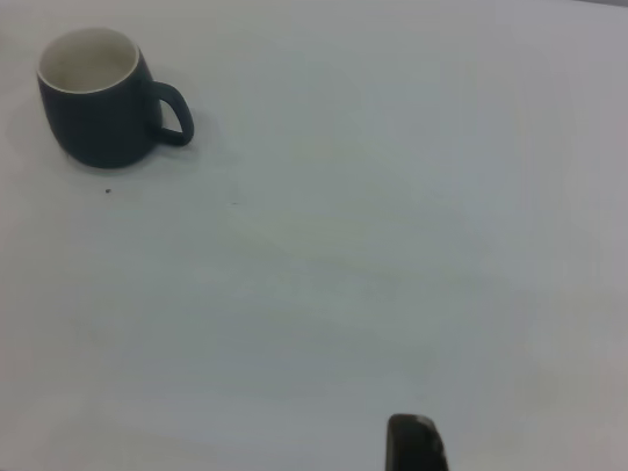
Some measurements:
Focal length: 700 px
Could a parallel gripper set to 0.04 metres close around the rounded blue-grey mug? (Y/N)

N

